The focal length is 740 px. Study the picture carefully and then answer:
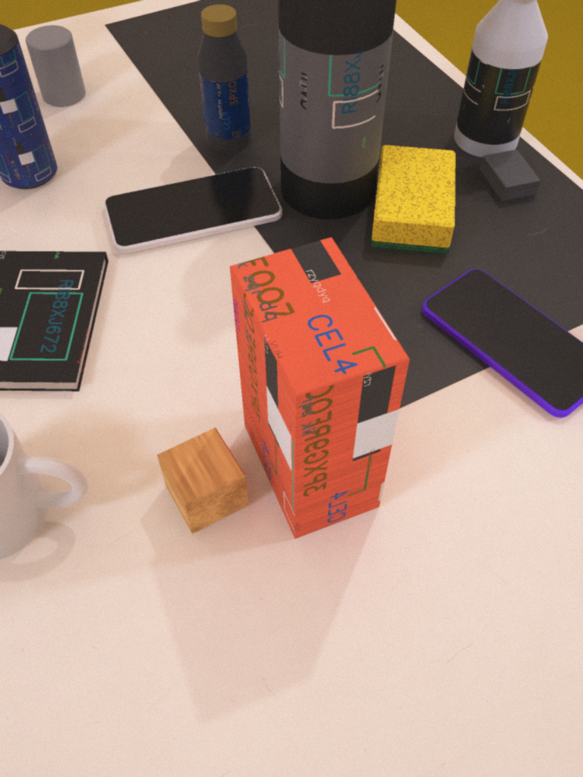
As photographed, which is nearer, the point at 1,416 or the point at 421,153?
the point at 1,416

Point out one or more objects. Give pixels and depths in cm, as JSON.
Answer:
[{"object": "cylinder", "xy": [56, 65], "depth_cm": 73.4}, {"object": "bottle", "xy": [224, 81], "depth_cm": 66.3}]

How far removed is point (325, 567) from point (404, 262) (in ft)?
0.931

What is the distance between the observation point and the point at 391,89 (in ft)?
2.587

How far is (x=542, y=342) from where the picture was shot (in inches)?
22.48

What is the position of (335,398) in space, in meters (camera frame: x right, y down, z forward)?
(0.022, 0.005, 0.371)

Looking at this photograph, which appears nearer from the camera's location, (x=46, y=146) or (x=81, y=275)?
(x=81, y=275)

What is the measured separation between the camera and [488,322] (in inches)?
22.95

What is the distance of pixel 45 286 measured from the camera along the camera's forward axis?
60.3cm

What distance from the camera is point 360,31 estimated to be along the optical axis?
53.0cm

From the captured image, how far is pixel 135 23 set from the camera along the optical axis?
868mm

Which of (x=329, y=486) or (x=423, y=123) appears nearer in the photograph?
(x=329, y=486)

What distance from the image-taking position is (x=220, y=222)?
0.652 meters

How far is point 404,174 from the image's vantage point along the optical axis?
652mm

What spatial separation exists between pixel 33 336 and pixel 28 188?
0.194 m

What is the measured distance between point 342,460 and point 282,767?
0.170 metres

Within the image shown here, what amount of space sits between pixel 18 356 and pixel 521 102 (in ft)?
1.616

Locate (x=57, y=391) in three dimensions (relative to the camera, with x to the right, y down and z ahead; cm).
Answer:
(-17.5, 0.2, 55.5)
